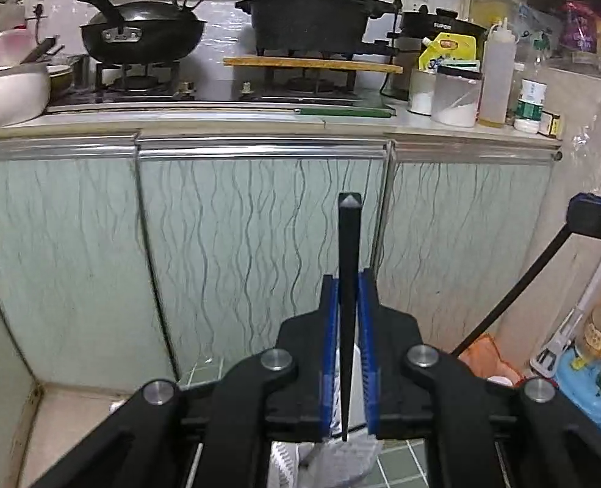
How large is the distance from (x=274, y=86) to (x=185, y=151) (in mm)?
371

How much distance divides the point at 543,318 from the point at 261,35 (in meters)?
0.991

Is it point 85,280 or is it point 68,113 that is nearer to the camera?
point 68,113

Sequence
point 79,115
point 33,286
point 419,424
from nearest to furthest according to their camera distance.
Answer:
point 419,424
point 79,115
point 33,286

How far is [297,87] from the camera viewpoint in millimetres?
868

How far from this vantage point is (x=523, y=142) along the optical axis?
680mm

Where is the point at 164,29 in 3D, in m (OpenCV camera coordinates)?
(-0.305, -0.441, 0.669)

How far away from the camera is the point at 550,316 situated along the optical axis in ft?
2.539

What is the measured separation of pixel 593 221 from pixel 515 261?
80.0 centimetres

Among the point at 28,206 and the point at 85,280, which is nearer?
the point at 28,206

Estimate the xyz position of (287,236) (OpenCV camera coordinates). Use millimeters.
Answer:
(-24, -13, 711)

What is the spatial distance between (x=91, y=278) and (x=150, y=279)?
0.133 m

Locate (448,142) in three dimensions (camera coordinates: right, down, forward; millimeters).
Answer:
(277, -188, 649)

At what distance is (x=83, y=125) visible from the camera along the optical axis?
21.66 inches

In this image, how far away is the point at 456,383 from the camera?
0.069 metres

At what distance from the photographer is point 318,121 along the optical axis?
0.622 meters

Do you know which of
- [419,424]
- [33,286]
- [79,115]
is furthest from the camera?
[33,286]

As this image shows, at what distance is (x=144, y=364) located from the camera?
82.9 centimetres

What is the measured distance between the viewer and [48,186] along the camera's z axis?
586mm

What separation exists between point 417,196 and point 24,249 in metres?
0.823

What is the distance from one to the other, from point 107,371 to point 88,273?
0.309 m

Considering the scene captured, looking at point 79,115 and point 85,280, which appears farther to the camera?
point 85,280

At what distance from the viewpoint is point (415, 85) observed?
75.4cm
